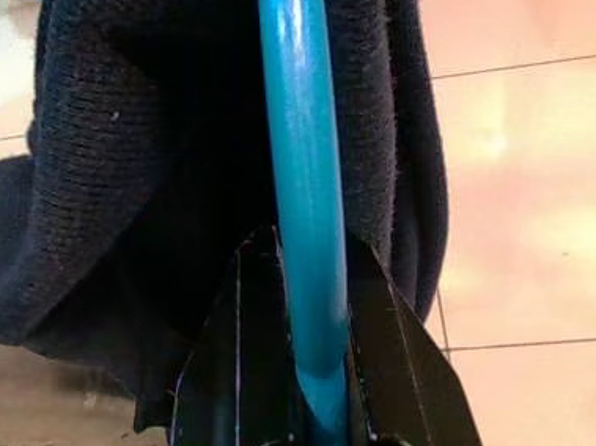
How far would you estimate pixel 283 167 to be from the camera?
0.069 metres

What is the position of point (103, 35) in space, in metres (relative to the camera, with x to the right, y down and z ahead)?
(-0.026, -0.025, 0.082)

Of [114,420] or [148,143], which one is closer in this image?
[148,143]

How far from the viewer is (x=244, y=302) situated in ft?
0.254

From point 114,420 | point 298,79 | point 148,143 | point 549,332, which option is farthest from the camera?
point 549,332

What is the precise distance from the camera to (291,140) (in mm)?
68

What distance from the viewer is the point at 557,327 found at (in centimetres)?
93.0

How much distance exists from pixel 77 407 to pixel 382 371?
13.07 inches

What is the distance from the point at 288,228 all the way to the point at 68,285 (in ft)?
0.208

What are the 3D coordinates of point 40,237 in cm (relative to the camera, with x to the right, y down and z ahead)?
(-4.2, 0.2, 10.3)

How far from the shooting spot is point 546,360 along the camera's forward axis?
91.5 centimetres

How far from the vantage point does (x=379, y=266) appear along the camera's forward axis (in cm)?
8.7

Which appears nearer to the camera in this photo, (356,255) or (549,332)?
(356,255)

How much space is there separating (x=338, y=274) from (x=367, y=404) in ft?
0.047

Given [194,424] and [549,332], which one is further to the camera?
[549,332]

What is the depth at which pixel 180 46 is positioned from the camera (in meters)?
0.088

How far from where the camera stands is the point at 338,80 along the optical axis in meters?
0.084

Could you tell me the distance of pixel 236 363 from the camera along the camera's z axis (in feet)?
0.232

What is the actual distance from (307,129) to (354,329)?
2.6 centimetres

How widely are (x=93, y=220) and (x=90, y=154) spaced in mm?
11

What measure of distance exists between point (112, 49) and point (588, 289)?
971 mm

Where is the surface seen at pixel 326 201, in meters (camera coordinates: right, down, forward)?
(0.003, -0.002, 0.070)

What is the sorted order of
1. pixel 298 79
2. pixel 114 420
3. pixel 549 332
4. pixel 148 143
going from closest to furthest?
pixel 298 79 → pixel 148 143 → pixel 114 420 → pixel 549 332
